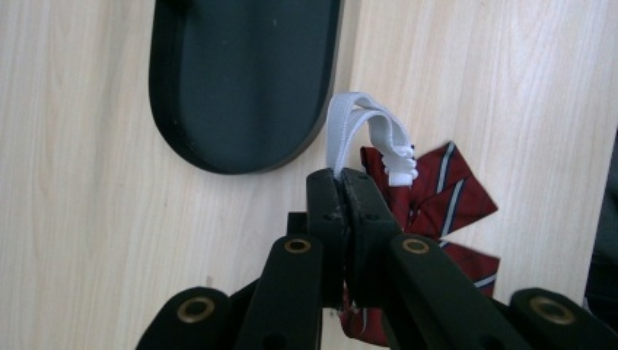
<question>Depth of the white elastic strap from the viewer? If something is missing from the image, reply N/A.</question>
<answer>Approx. 117 millimetres</answer>
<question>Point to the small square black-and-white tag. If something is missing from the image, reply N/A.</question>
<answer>N/A</answer>
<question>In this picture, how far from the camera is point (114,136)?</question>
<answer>Approx. 307 millimetres</answer>
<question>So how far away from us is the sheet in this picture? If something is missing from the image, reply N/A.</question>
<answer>N/A</answer>
